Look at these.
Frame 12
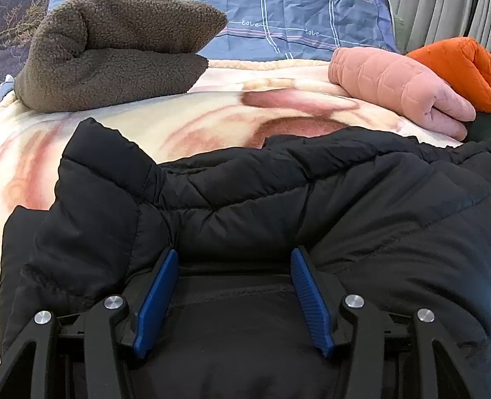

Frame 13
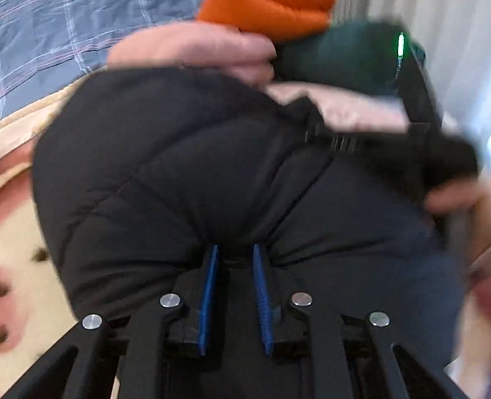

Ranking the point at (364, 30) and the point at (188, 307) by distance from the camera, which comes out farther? The point at (364, 30).
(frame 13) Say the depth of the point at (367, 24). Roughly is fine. 12 inches.
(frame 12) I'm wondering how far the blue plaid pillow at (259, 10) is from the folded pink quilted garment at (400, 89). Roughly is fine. 28 inches.
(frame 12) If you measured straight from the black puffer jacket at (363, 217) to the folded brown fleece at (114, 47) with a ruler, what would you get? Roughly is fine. 12 inches.
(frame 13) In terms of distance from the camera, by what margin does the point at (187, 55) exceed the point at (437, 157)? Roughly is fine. 7 inches.
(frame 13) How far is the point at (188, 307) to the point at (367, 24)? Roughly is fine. 18 inches.
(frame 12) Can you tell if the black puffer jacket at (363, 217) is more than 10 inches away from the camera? No.
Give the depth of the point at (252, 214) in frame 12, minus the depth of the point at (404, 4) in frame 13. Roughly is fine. -22 inches.
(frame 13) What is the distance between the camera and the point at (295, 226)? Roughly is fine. 5 inches.
